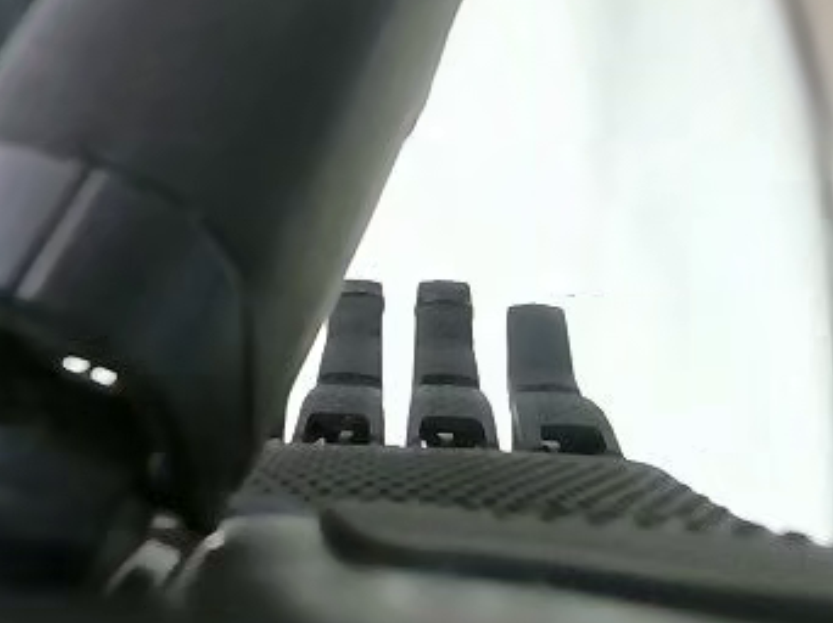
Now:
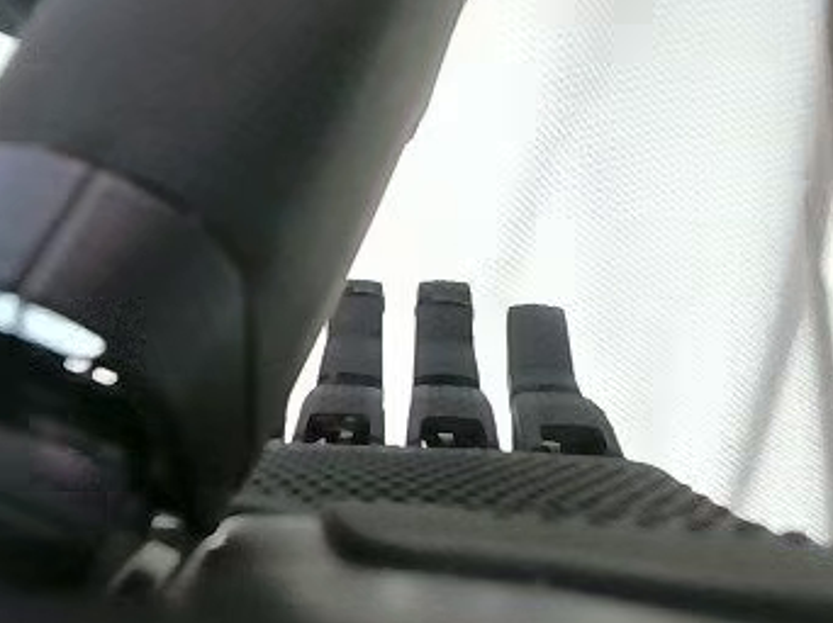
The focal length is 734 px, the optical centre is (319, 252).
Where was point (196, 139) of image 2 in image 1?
on the gripper
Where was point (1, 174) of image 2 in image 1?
on the gripper
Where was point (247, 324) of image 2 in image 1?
on the gripper
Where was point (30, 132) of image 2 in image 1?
on the gripper
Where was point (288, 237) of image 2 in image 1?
on the gripper
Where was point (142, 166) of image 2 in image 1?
on the gripper
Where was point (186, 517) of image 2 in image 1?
on the gripper
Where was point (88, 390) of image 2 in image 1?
on the gripper
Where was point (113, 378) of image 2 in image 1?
on the gripper
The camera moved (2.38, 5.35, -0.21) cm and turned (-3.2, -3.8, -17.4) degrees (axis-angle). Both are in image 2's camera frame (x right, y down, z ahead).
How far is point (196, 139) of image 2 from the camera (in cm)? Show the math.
Match in image 1: it moves with the camera, so can't triangulate
Depth by eye ~ 5.3 cm
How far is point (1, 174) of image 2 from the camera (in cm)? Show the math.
Match in image 1: it moves with the camera, so can't triangulate
Depth by eye ~ 5.1 cm
